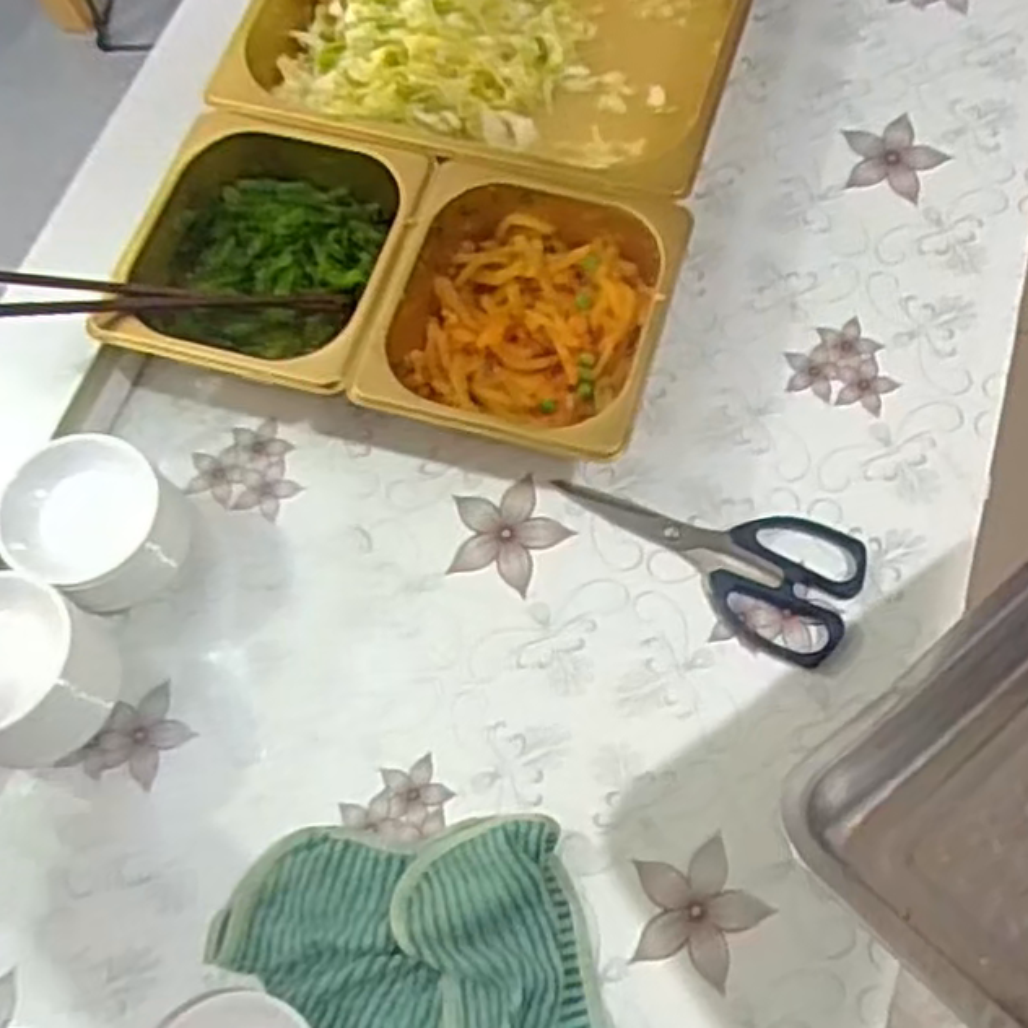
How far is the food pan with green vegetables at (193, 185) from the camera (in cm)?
68.1
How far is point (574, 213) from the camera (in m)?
0.620
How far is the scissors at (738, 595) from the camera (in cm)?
62.4
